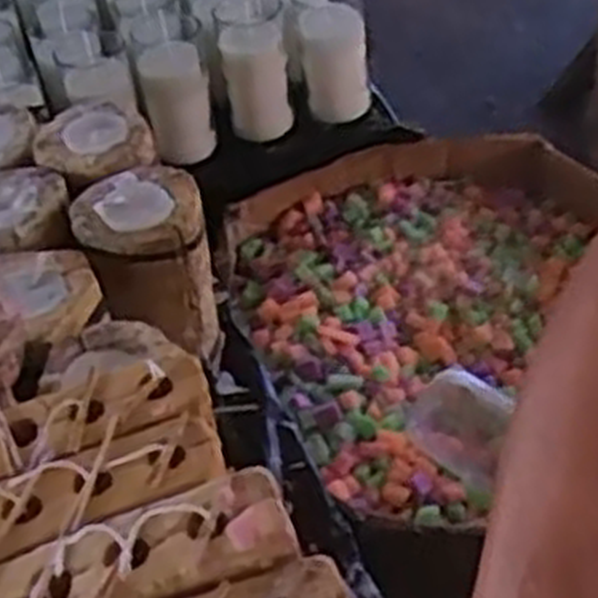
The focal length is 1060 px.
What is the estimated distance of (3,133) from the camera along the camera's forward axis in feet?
2.630

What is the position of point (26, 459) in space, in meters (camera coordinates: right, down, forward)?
(-0.137, 0.081, 0.533)

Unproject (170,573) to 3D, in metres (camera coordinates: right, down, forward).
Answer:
(-0.057, 0.121, 0.476)

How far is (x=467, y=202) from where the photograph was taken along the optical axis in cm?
105.6

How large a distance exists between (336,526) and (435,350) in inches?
9.83

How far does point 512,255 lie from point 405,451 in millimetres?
249

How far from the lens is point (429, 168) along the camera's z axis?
3.540ft

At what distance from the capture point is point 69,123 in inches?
31.27

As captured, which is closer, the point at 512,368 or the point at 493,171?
the point at 512,368

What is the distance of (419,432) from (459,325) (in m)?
0.124

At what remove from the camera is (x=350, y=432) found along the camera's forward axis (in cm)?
85.3

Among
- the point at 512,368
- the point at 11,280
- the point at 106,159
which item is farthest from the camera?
the point at 512,368

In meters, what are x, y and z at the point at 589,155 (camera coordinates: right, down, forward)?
(0.540, -0.268, 1.996)

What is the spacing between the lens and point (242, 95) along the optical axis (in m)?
0.988

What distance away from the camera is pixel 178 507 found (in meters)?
0.488

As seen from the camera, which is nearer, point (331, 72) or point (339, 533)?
point (339, 533)

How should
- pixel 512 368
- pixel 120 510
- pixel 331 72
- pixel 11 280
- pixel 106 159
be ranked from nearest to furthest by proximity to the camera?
pixel 120 510
pixel 11 280
pixel 106 159
pixel 512 368
pixel 331 72

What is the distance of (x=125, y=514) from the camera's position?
19.64 inches

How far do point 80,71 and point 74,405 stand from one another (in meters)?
0.459

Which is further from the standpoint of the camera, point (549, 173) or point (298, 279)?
point (549, 173)

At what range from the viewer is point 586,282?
0.400 metres

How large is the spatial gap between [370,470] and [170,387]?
32.0cm

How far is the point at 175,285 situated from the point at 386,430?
0.748ft
